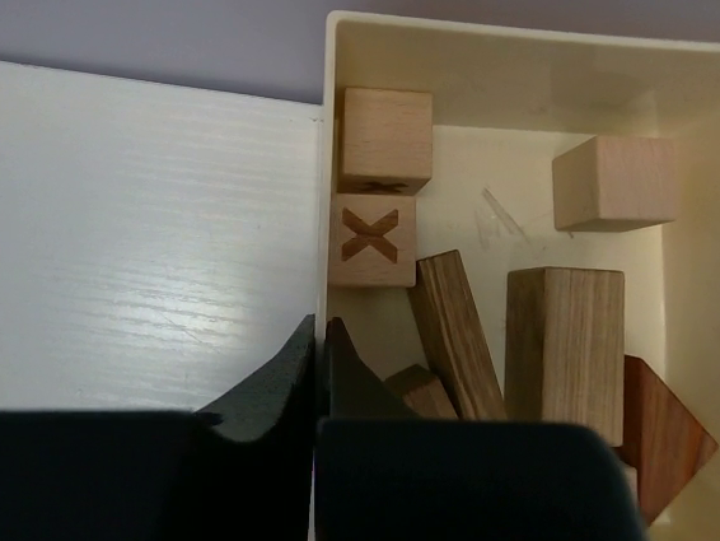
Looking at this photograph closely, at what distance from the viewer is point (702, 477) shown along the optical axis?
184 millimetres

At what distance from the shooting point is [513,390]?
0.186m

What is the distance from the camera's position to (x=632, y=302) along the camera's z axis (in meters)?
0.204

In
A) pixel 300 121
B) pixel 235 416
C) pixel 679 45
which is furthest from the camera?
pixel 300 121

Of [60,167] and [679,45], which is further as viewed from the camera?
[60,167]

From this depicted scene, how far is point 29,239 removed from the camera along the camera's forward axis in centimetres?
17.4

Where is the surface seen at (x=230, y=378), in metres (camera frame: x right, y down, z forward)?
(-0.048, 0.040, 0.182)

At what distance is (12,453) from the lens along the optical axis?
0.031 metres

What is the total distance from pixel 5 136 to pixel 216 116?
77 mm

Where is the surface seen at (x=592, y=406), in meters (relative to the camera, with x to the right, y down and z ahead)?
(0.077, 0.045, 0.167)

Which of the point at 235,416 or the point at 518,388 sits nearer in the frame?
the point at 235,416

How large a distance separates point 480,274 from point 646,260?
0.232 ft

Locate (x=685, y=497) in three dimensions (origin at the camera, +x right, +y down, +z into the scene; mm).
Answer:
(123, 86, 191)

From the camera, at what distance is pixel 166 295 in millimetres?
180

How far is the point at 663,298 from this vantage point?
0.204 meters

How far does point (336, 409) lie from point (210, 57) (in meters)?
0.150

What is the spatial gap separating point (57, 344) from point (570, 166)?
20.0 cm

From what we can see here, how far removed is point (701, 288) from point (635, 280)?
0.023 m

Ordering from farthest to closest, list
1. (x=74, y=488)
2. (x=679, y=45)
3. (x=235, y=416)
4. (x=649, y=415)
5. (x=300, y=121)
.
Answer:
(x=300, y=121), (x=649, y=415), (x=679, y=45), (x=235, y=416), (x=74, y=488)

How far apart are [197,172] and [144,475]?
169 mm

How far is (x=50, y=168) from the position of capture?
0.177 metres

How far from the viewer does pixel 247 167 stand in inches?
7.39
